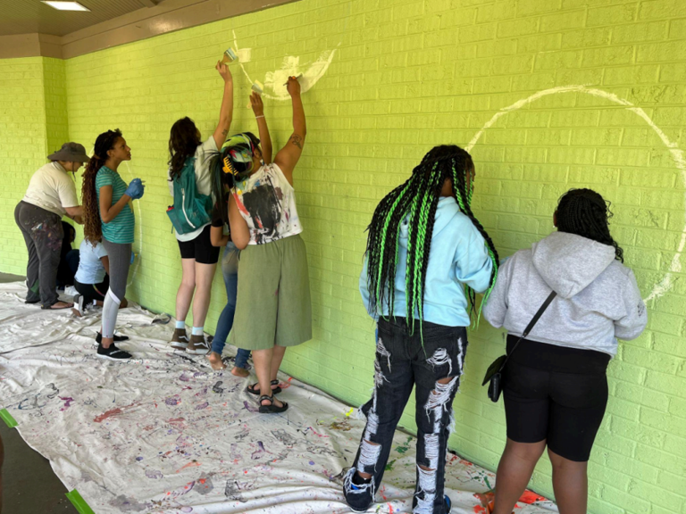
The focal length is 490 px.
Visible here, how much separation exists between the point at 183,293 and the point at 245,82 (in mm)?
1735

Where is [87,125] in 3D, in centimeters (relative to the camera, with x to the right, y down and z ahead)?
(-295, -153, 566)

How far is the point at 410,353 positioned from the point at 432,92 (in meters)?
1.36

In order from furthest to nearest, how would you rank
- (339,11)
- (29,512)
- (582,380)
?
(339,11), (29,512), (582,380)

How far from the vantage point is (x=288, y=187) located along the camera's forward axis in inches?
113

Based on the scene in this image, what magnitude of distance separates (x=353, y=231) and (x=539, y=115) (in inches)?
51.0

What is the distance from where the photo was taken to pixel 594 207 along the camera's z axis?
1771mm

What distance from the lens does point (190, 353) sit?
12.9 ft

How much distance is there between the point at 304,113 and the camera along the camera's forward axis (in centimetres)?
318

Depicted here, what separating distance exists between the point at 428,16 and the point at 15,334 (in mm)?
4164

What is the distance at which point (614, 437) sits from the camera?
2.12 meters

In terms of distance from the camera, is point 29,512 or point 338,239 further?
point 338,239

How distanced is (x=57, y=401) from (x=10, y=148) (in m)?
4.42

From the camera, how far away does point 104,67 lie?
17.1 ft

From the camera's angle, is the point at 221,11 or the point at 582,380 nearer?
the point at 582,380

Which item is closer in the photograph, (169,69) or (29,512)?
(29,512)

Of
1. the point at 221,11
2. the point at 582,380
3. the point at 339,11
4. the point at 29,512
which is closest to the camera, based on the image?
the point at 582,380

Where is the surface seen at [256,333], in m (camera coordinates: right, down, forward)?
(-0.51, 0.46, 2.92)

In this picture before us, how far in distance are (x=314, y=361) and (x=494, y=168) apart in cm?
186

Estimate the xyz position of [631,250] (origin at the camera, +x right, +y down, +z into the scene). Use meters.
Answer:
(1.18, -0.03, 1.99)

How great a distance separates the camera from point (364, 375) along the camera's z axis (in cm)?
309

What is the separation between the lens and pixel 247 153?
2799mm

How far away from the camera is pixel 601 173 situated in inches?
79.3
